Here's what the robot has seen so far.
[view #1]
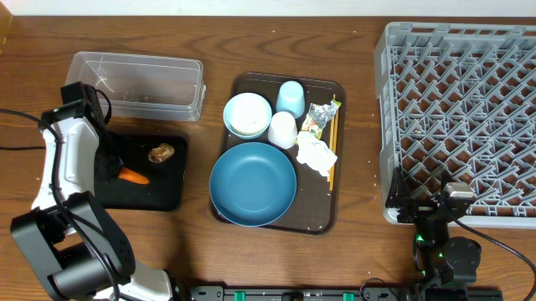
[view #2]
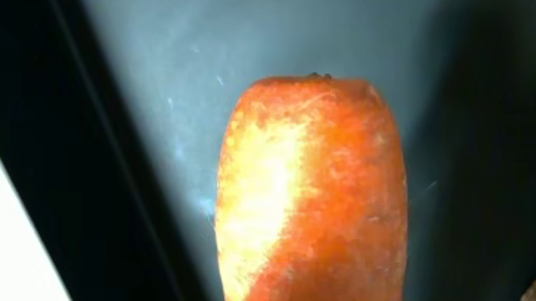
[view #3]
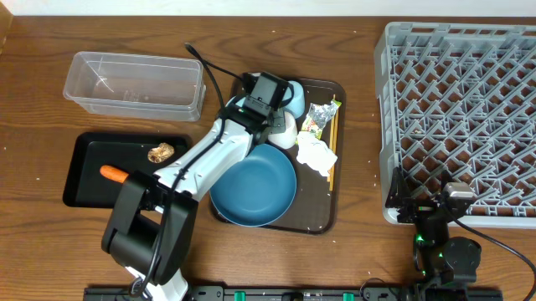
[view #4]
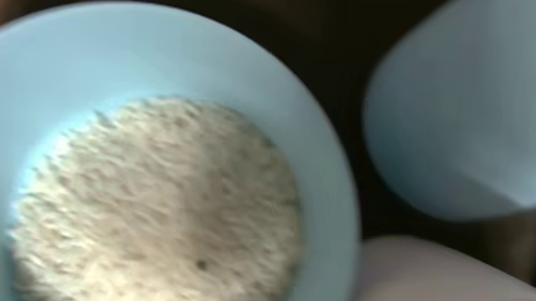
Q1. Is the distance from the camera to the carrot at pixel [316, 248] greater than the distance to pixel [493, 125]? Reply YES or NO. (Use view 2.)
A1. NO

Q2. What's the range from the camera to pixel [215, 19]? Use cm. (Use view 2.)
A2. 15.5 centimeters

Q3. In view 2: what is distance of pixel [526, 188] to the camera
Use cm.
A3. 15.0 centimeters

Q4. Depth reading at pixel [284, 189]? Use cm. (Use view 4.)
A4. 16.0 centimeters

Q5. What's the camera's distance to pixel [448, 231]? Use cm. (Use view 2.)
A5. 15.9 centimeters

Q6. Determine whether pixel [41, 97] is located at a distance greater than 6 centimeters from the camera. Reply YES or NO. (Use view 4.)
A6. YES

